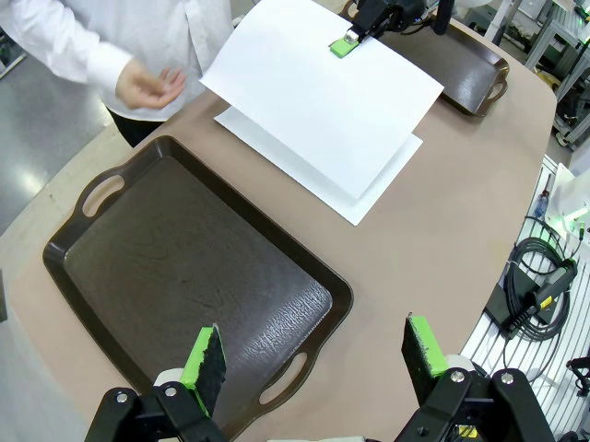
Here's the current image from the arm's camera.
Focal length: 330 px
Depth reading at point column 22, row 133?
A: 62.4in
B: 35.2in
C: 110.7in

A

How much deeper does point column 506, row 192 sit in the image than point column 132, row 346?
A: 7.2in
B: 3.5in
C: 5.0in

C

What depth would a depth sensor at the camera report for point column 227, row 229?
A: 18.2in
B: 8.8in

A

How much distance lies between point column 152, row 63 and point column 132, row 346, point to point?
A: 19.5in
B: 9.4in

A

How far into the scene is point column 299, row 311, counting from the camera?
A: 44.4in
B: 10.3in
C: 27.3in
D: 16.8in

D

Give the depth of point column 579, row 197 relative to the camera.
A: 23.3in
B: 15.4in
C: 35.5in
D: 53.9in

A

Could you estimate how far point column 152, row 63 is from the camera?
A: 21.4in
B: 12.8in

A

Now find how far point column 22, row 133 is from point column 299, row 311.
A: 169.2in
B: 87.3in
C: 45.0in
D: 23.2in

B

